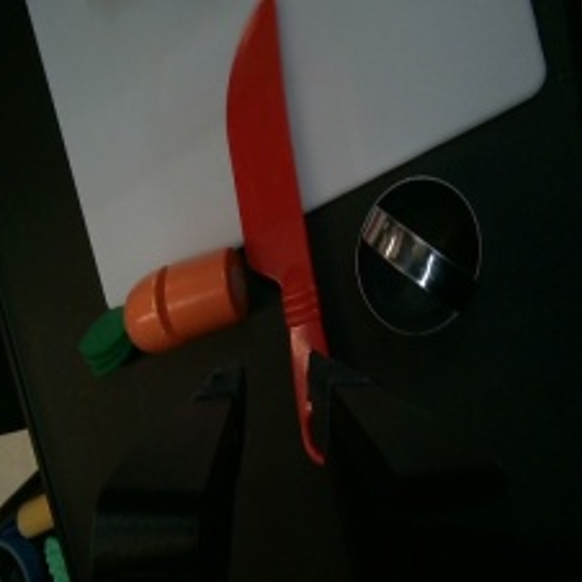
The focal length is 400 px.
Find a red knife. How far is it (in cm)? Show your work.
Position in the image: (258, 127)
Edges: (245, 238), (304, 230)
Apparent span = √((304 - 245)² + (238 - 230)²) = 60 px
Actual span ≈ 3.5 cm
Depth = focal length × actual span / apparent span = 400 × 3.5 / 60 = 23.3 cm
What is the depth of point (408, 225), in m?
0.189
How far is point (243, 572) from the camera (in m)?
0.271
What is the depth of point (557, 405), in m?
0.198
